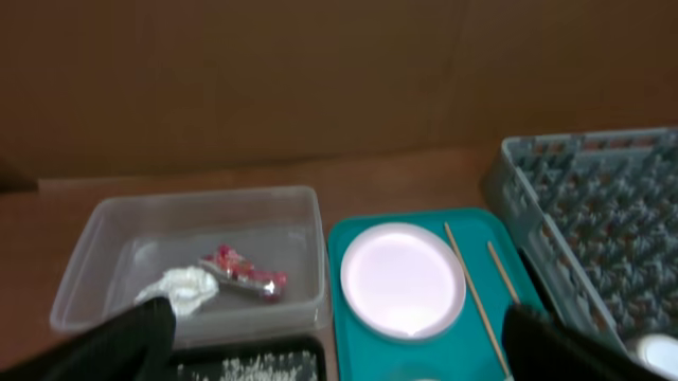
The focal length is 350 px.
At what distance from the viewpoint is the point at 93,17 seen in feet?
1.45

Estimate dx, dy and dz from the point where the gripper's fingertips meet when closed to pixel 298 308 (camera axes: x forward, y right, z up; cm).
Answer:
(30.7, -4.8, -10.4)

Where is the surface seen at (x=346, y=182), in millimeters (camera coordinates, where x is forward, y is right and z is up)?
(664, 14, 17)

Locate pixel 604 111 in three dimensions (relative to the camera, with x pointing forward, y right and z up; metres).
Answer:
(0.731, 0.568, 0.171)

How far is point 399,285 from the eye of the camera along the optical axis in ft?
1.71

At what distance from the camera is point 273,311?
40.2 cm

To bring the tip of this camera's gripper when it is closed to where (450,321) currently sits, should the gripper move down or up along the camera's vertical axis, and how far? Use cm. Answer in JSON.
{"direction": "down", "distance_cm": 14.5}

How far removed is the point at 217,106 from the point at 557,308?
59.9 centimetres

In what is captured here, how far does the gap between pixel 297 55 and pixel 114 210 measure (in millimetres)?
351

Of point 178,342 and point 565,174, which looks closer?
point 178,342

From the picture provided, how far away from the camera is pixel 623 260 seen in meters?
0.54

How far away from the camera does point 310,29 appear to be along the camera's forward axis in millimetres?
495

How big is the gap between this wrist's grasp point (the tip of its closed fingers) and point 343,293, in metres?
0.41

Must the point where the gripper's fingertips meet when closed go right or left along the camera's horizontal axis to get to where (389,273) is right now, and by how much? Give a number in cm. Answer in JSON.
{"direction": "right", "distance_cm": 7.8}

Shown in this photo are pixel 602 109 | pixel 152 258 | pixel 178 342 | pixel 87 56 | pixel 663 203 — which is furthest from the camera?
pixel 602 109

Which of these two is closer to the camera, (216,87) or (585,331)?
(585,331)

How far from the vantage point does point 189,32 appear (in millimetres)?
473

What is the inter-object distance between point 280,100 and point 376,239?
0.28 meters

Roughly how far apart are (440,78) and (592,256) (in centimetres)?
38.4

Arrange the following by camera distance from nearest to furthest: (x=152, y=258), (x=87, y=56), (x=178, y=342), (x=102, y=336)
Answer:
(x=102, y=336)
(x=178, y=342)
(x=87, y=56)
(x=152, y=258)

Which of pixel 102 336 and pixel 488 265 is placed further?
pixel 488 265

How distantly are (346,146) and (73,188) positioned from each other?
0.52 meters

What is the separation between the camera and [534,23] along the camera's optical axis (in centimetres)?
54.7

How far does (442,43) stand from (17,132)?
711 millimetres

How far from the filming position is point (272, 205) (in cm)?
53.8

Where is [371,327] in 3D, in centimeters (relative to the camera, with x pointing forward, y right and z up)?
(46.7, 4.3, -18.5)

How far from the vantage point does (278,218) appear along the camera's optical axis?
0.57 meters
